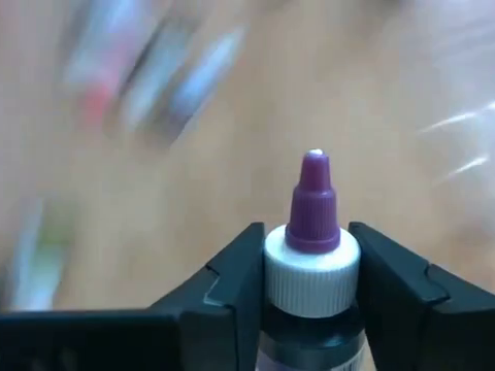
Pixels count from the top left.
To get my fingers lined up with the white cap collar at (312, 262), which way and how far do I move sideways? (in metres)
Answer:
Should be 0.003 metres left.
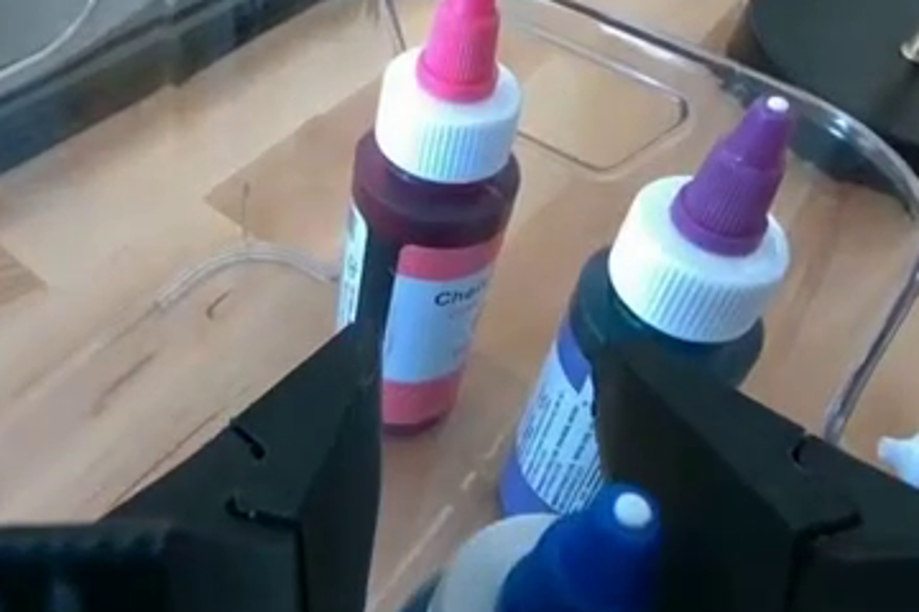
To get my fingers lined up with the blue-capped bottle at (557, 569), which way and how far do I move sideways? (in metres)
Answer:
Should be 0.003 metres right.
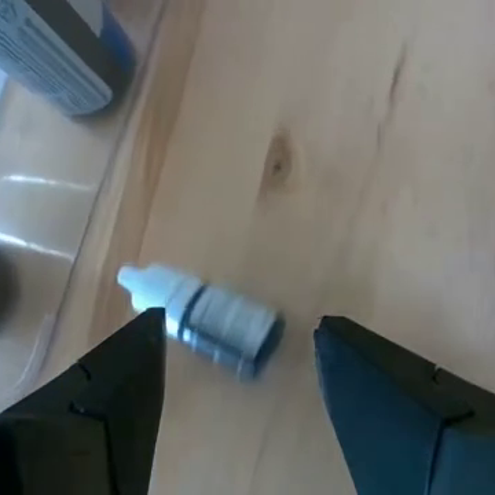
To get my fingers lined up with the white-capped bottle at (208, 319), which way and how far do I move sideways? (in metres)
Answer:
Should be 0.009 metres left.
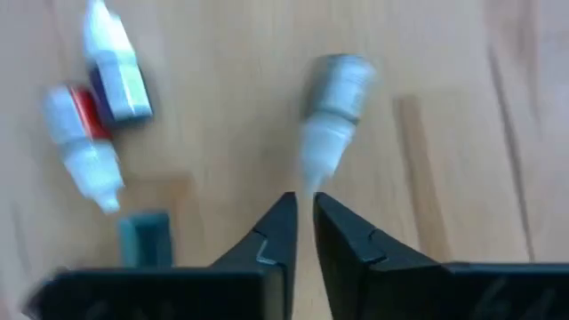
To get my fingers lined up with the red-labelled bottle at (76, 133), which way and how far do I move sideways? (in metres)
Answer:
Should be 0.085 metres left.
